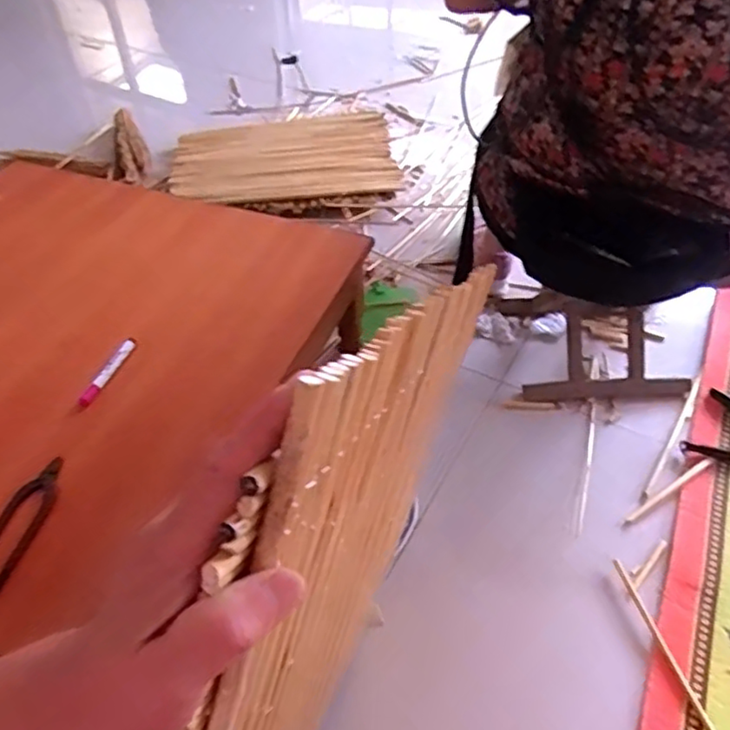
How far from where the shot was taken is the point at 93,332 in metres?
0.841

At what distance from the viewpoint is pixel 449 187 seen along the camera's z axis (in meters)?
1.454

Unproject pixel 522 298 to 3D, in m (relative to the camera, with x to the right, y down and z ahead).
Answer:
(0.294, -0.124, 1.171)

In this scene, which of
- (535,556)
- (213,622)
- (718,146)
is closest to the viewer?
(213,622)

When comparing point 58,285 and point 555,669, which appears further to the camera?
point 58,285

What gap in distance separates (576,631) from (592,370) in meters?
0.431

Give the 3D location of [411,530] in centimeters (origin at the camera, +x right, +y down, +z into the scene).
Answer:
(6.6, 23.0, 87.8)

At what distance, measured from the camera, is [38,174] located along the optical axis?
114.3 centimetres

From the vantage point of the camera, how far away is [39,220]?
100.9 cm

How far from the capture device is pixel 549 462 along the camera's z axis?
0.941m

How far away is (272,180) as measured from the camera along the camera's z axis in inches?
57.05

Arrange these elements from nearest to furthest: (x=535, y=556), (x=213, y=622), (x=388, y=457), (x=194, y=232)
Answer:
(x=213, y=622)
(x=388, y=457)
(x=535, y=556)
(x=194, y=232)

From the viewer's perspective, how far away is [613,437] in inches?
38.04

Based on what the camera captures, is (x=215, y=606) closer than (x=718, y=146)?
Yes

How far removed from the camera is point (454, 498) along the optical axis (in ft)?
2.968

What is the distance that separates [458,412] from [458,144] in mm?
849

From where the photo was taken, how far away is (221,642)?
206 mm

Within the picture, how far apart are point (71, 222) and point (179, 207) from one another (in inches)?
6.62

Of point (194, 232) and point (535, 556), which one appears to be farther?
point (194, 232)

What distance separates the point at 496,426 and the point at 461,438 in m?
0.066

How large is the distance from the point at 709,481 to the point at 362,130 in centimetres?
115.2

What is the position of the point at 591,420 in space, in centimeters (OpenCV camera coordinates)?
(35.7, 8.8, 99.1)

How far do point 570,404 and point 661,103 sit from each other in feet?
1.673
